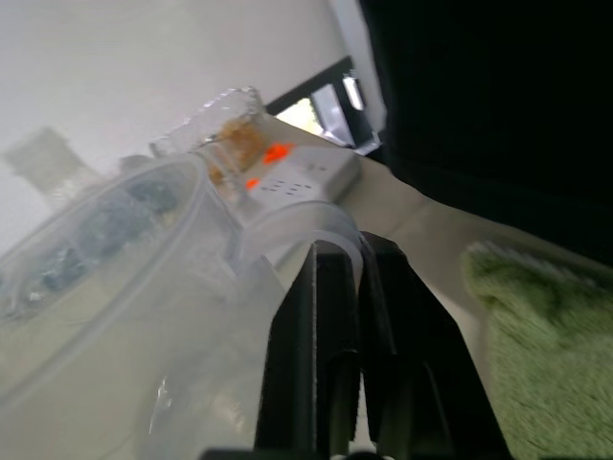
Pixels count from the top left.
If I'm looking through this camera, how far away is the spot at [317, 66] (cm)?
82.5

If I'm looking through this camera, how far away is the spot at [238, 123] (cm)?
51.0

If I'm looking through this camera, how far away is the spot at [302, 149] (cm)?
42.7

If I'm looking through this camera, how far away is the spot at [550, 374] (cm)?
14.8

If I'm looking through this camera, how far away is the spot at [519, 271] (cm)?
19.2

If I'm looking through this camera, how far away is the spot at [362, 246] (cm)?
8.4

